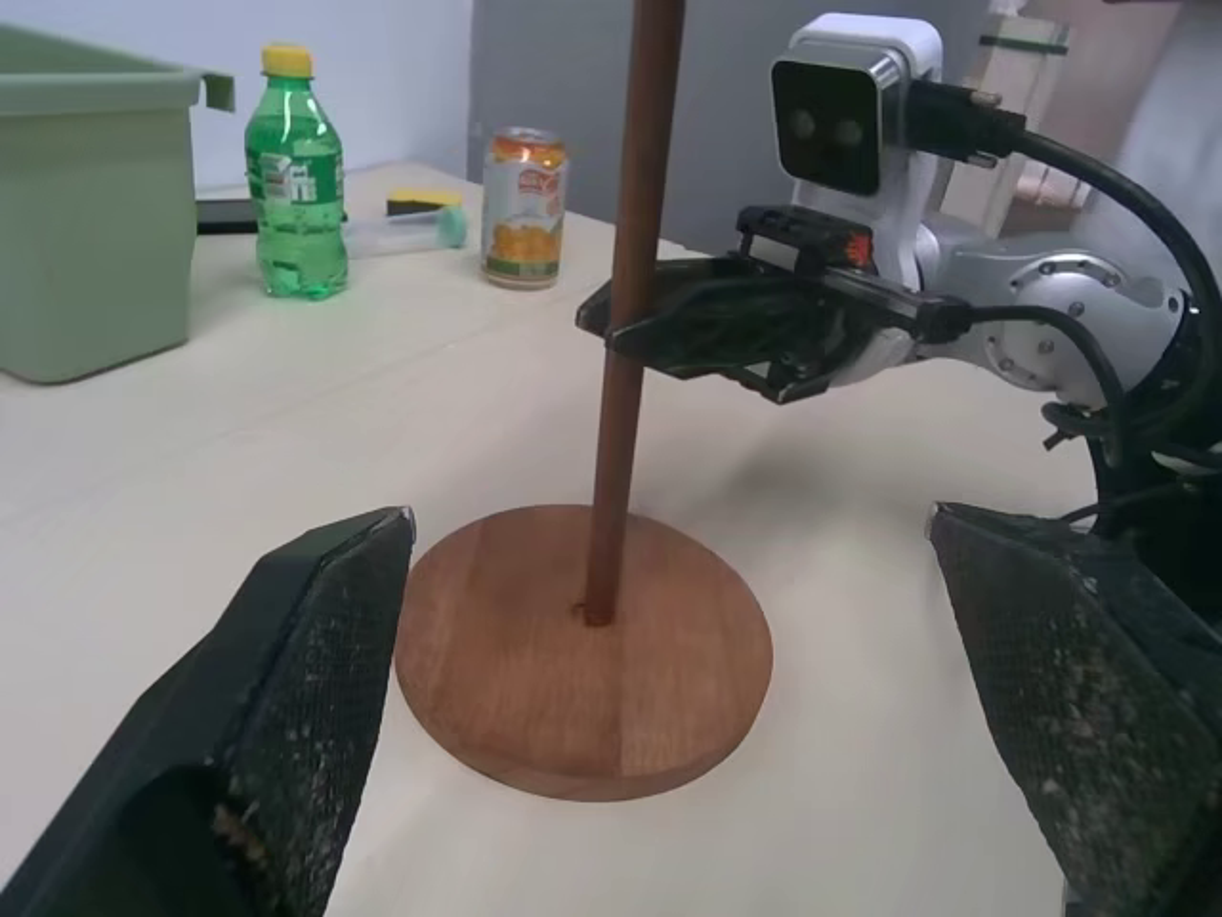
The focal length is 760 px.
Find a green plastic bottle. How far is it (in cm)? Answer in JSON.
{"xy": [294, 180], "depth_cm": 47.4}
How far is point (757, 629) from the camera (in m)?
0.283
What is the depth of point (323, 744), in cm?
7.2
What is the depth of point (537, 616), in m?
0.275
